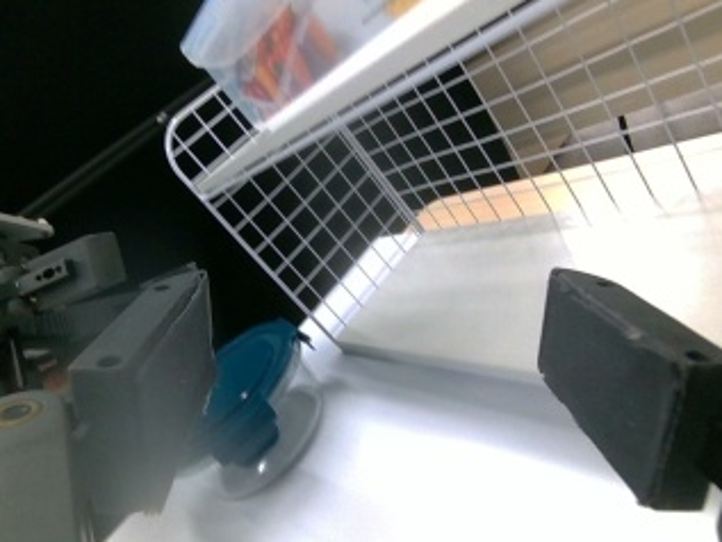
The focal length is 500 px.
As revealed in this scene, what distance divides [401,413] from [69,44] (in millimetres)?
1315

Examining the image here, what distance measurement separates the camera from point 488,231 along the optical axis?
1.415 feet

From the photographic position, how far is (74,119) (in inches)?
46.17

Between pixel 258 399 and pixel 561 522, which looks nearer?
pixel 561 522

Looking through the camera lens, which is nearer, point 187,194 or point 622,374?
point 622,374

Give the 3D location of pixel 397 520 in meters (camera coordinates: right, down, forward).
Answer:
(0.020, 0.137, 0.272)

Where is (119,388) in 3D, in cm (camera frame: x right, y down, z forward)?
(-3.1, 1.5, 6.2)

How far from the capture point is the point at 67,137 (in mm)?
1157

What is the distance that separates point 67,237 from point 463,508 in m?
1.162

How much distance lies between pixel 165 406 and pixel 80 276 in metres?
0.157

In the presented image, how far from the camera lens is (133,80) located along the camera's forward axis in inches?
49.99

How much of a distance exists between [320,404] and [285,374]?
0.066m

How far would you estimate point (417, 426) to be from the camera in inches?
12.58

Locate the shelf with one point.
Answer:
[308,212]

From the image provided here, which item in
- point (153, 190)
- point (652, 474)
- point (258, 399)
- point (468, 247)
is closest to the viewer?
point (652, 474)

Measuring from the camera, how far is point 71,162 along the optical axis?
1153 millimetres

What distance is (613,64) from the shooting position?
4.508 feet

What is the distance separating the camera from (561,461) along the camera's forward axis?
242mm
